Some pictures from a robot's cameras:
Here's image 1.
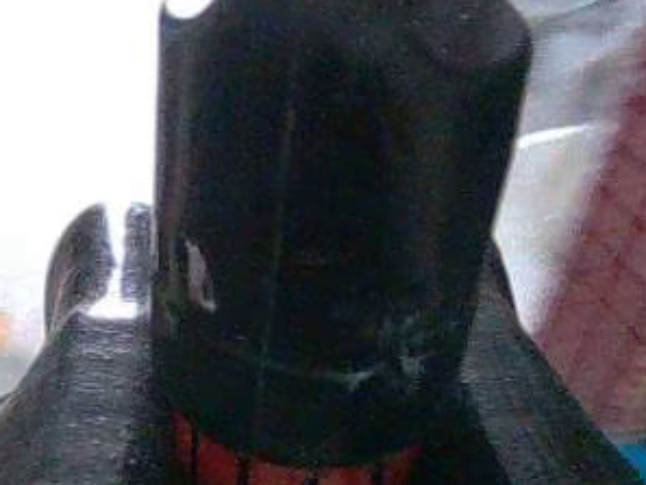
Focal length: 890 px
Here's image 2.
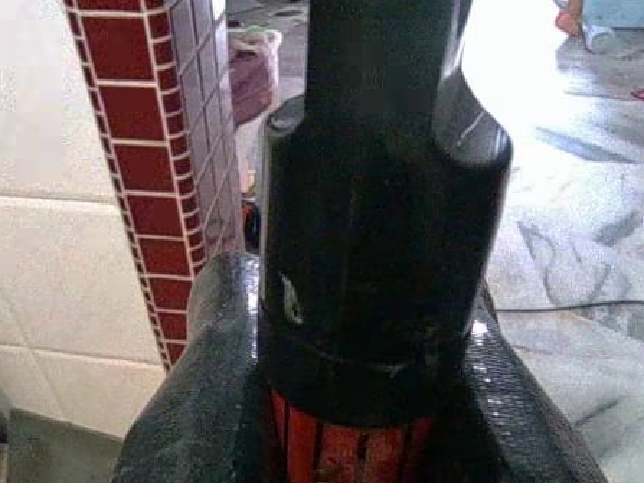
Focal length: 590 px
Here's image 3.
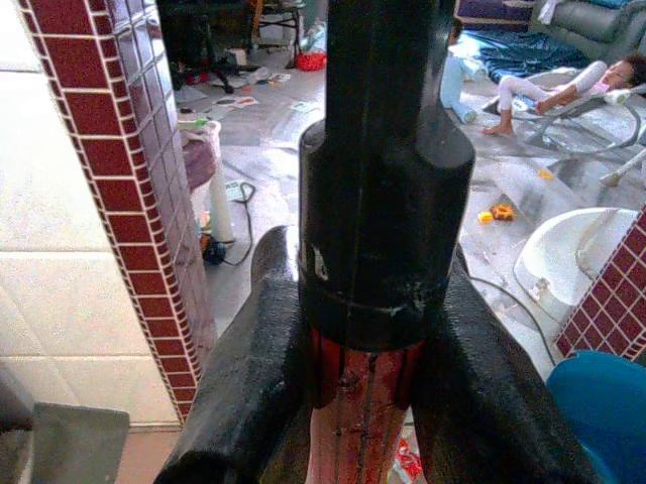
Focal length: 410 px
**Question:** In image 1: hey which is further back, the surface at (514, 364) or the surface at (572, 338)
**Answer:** Seen from the camera, of the surface at (514, 364) and the surface at (572, 338) the further one is the surface at (572, 338).

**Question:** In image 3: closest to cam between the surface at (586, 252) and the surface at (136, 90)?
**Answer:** Comparing the surface at (586, 252) with the surface at (136, 90), the nearer to the camera is the surface at (136, 90).

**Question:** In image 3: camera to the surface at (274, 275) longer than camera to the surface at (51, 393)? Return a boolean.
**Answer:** false

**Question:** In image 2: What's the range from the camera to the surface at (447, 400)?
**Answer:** The surface at (447, 400) is at a depth of 6.5cm.

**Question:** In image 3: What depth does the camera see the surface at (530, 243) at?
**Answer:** Measured from the camera, the surface at (530, 243) is 120.6cm away.

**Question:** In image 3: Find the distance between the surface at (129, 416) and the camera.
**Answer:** Measured from the camera, the surface at (129, 416) is 83.5cm away.

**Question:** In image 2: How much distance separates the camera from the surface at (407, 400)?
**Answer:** In camera coordinates, the surface at (407, 400) has a depth of 6.1cm.

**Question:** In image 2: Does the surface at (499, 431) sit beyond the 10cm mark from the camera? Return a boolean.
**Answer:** false

